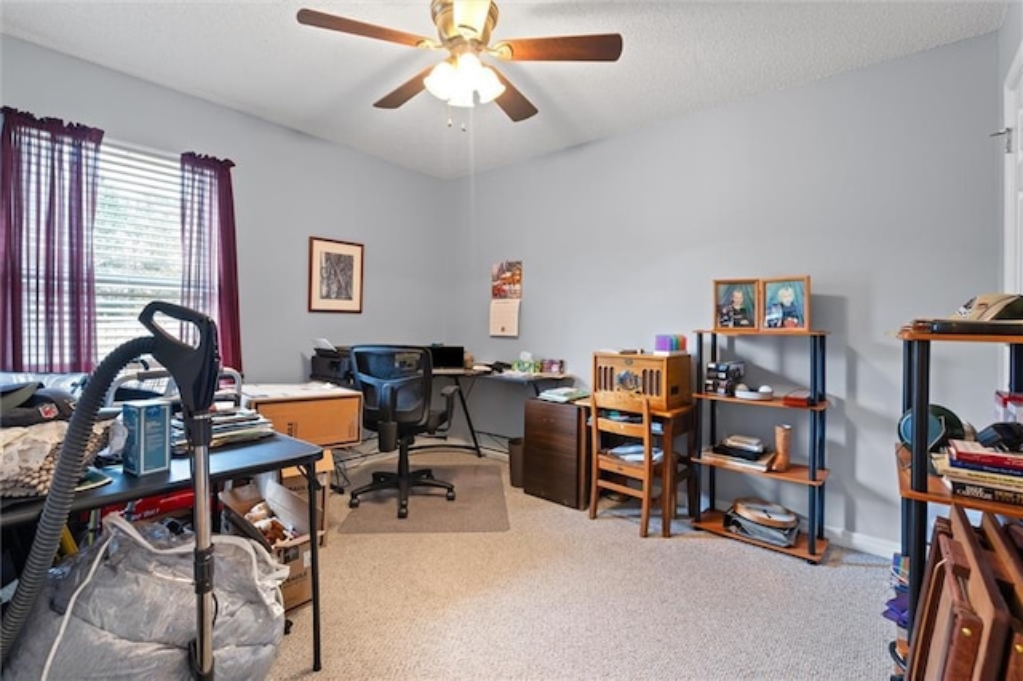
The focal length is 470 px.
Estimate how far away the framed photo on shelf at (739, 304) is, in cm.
271.1
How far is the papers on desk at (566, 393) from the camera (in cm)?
333.6
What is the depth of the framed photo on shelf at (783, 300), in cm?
253.3
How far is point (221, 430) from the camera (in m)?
1.645
